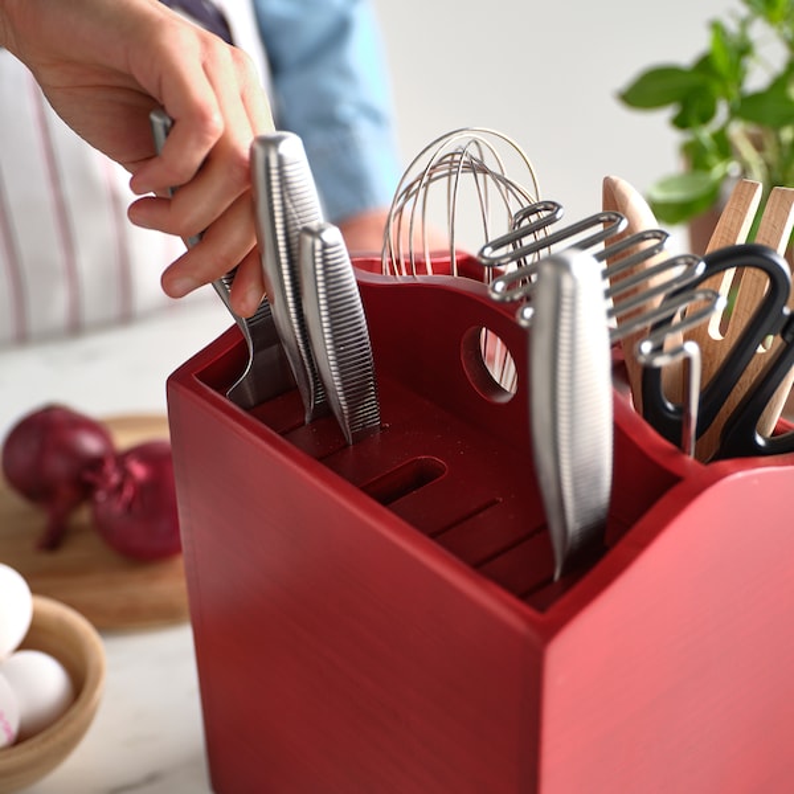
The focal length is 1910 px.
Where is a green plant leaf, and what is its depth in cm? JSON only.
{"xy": [662, 88], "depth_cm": 122.3}
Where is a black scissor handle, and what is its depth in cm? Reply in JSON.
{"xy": [737, 350], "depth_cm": 73.6}
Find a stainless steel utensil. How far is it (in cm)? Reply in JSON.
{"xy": [572, 402], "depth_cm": 66.3}
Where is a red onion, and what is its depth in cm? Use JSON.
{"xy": [139, 503], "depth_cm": 104.9}
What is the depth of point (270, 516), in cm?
76.8
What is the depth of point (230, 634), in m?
0.83
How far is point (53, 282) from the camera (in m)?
1.44
